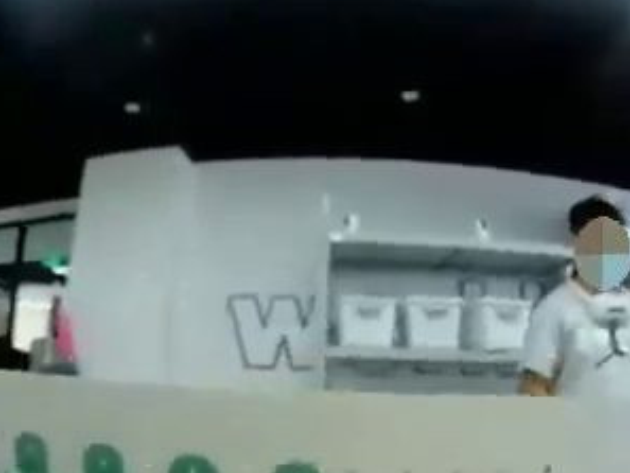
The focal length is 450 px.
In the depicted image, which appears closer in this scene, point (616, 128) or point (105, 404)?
point (105, 404)

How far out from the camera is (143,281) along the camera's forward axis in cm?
270.2

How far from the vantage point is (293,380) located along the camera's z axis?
2.590 metres

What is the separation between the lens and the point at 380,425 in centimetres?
19.6

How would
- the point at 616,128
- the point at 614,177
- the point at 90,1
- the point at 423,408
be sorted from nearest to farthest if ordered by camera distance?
the point at 423,408 < the point at 90,1 < the point at 616,128 < the point at 614,177

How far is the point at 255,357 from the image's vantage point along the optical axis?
2.640 metres

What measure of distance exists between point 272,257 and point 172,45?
4.711 feet

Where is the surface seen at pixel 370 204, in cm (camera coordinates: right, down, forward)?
(35.5, -21.3, 291.7)

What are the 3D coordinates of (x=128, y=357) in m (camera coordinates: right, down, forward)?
(-1.162, 0.710, 2.544)

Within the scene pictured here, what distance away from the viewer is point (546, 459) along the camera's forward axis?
187 millimetres

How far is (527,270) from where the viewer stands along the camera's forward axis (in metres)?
2.548

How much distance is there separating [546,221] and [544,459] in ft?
9.998

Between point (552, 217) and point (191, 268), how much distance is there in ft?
8.102

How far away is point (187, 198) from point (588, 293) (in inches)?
94.79

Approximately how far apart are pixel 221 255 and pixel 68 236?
166.5 centimetres

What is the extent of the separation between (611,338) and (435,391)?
1.411m

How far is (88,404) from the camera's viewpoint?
0.203 metres

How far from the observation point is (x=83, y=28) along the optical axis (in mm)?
1971

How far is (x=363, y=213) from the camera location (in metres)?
2.900

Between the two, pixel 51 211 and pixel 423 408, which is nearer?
pixel 423 408

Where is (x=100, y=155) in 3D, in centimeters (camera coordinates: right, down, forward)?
(-152.6, -65.6, 299.1)

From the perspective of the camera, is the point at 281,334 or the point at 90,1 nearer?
the point at 90,1

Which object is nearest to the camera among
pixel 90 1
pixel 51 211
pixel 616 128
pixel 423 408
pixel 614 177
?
pixel 423 408
